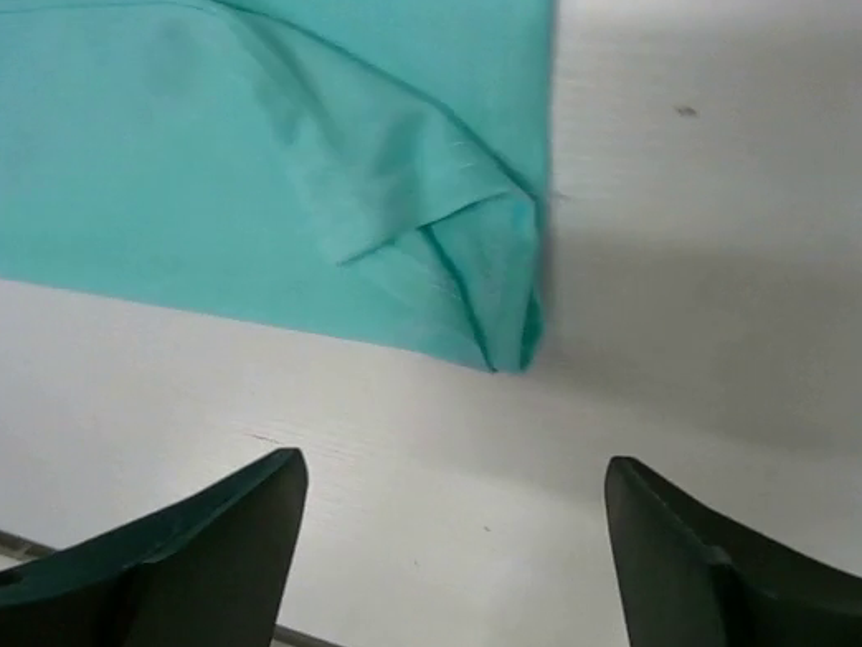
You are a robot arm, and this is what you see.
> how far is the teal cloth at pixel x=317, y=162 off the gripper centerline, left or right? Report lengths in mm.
Left: 43 mm.
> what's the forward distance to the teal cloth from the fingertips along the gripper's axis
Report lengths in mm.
93 mm.
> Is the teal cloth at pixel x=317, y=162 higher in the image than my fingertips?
Yes.
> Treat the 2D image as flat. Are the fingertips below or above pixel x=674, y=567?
Above.
